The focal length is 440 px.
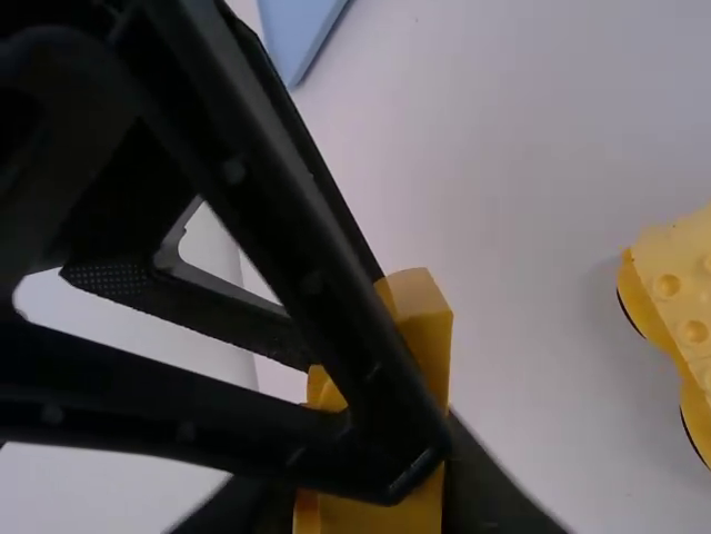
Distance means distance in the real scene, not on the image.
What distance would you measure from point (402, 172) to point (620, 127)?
14.6cm

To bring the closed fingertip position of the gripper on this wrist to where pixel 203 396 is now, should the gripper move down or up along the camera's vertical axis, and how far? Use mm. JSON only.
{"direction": "up", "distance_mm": 19}

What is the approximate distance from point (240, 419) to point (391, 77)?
32.0 cm

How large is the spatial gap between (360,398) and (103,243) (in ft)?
0.239

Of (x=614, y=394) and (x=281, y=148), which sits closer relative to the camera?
(x=281, y=148)

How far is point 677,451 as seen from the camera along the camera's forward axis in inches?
6.60

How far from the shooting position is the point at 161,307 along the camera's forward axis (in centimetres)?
9.9

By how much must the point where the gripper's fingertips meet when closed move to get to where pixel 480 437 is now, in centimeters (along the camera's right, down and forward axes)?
(6.4, 5.9, 14.7)

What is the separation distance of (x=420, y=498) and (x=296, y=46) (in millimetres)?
462

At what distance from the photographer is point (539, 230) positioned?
0.727 ft

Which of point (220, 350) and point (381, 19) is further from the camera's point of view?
point (220, 350)

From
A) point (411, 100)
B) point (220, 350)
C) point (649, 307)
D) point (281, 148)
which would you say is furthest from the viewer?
point (220, 350)

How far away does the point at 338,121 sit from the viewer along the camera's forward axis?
1.253 ft

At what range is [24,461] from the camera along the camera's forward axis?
1.165 feet

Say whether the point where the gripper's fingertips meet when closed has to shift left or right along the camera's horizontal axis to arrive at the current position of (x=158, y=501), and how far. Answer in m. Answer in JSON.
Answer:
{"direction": "left", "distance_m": 0.031}

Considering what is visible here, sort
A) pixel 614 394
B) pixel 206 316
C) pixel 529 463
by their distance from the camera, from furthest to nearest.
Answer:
pixel 614 394, pixel 206 316, pixel 529 463

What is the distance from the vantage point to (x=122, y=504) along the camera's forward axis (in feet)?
0.186

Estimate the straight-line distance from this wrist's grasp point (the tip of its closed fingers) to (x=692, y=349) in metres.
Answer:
0.110

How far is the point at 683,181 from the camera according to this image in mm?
172

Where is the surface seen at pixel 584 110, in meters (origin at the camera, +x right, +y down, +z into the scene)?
(0.105, -0.077, 0.206)

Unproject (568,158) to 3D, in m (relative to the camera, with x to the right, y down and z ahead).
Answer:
(0.100, -0.055, 0.211)

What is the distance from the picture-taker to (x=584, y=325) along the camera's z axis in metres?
0.199

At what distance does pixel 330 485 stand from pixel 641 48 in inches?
8.68

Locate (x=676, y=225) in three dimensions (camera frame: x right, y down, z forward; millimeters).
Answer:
(107, -16, 147)

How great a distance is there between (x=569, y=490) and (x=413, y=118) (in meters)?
0.276

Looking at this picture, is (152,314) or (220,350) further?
(220,350)

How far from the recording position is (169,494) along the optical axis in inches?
2.57
